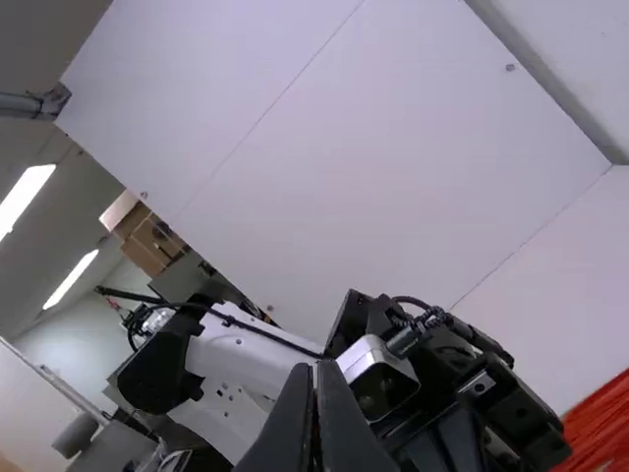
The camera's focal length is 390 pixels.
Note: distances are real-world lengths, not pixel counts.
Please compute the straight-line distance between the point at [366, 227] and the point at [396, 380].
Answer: Roughly 25.8 inches.
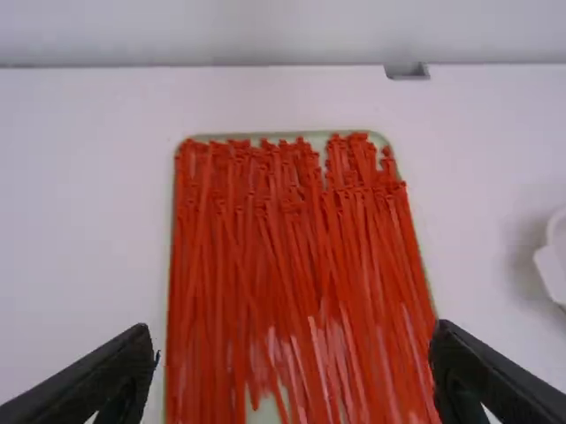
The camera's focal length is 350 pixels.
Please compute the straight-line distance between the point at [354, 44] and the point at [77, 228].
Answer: Roughly 16.9 inches.
